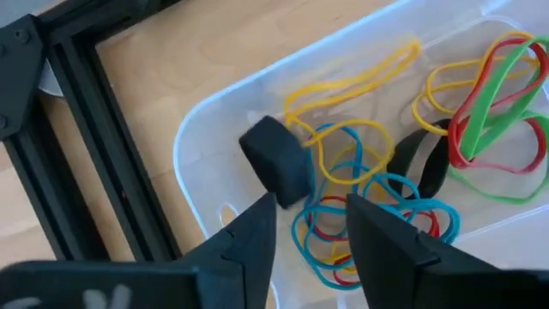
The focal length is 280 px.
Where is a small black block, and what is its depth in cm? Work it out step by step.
Pixel: (275, 153)
Edges: (255, 125), (303, 197)
Span in the image = √((303 - 255)² + (197 - 125)²) = 87 px
True span ≈ 5.1 cm
Distance from the camera = focal length · true span / span in the image = 280 · 5.1 / 87 = 16.4 cm
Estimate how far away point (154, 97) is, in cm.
18.6
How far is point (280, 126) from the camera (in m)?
0.16
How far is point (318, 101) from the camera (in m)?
0.17
